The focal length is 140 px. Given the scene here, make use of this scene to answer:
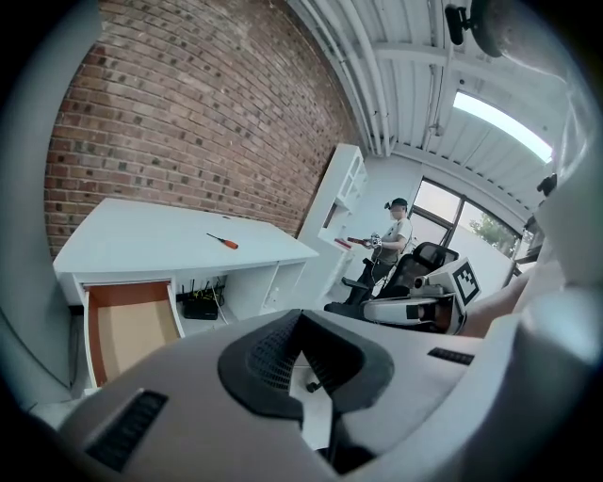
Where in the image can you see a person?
(390,239)

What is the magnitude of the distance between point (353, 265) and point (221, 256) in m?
2.564

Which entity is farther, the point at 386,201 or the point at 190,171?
the point at 386,201

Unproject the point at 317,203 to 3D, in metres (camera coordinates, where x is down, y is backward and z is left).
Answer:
(-0.448, -1.699, -0.223)

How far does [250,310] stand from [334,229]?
1.712 m

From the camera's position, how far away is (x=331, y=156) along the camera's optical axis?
1.691 metres

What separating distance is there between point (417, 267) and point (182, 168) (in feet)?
5.650

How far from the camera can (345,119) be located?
1.529m

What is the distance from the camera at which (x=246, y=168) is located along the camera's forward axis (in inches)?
37.78

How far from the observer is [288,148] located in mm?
1151

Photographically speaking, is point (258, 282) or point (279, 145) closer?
point (258, 282)

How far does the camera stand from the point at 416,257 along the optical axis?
921 millimetres

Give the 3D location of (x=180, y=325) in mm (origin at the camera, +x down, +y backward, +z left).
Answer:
(271, -335, 380)

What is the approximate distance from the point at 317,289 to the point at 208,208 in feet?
4.663

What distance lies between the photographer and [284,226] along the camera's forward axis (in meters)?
1.617

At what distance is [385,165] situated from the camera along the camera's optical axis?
2.415 m

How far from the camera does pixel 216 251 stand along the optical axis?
483 millimetres

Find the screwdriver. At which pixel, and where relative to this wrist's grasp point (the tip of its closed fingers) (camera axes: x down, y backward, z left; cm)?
(225,242), offset (-4.5, -44.8, 31.7)

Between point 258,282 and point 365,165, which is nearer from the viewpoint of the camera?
point 258,282
